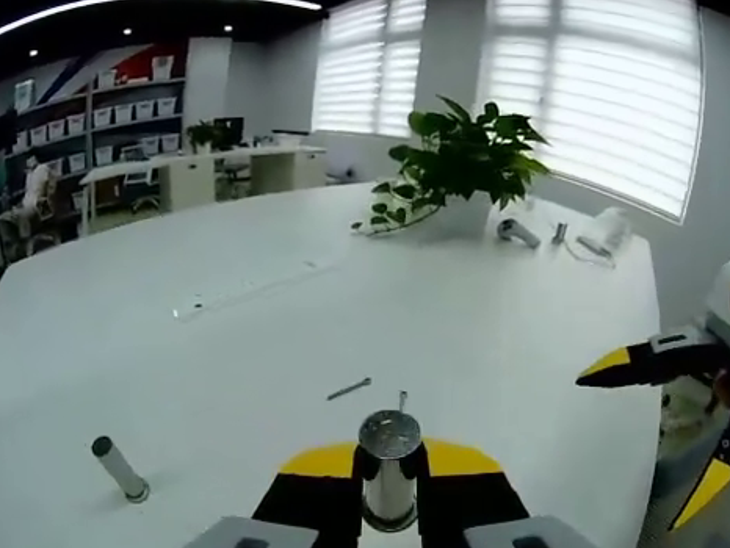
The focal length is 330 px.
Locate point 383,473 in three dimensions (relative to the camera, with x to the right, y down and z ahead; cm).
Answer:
(0.5, 6.7, 9.7)

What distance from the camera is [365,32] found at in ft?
10.065

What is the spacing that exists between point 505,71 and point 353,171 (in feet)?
6.681

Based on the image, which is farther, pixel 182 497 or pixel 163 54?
pixel 163 54

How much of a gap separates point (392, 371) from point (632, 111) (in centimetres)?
242.0

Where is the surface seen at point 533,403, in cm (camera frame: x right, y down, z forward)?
(18.7, 14.2, 31.6)

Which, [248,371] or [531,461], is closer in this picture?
[531,461]

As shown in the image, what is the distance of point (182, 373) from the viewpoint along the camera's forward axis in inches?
12.50

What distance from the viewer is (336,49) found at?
11.366 feet

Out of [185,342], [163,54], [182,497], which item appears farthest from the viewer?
[163,54]

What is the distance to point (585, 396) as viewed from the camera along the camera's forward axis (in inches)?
12.66

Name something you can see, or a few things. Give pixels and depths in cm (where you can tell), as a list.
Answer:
- upright metal pin [392,437]: 10.1 cm
- bare pin [119,467]

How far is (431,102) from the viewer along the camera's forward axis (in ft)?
8.773

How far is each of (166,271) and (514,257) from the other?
75.4cm

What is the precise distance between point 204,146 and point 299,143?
1216 millimetres

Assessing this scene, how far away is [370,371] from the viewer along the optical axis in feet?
1.164

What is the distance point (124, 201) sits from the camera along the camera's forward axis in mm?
3619

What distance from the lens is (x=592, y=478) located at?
21.5 cm
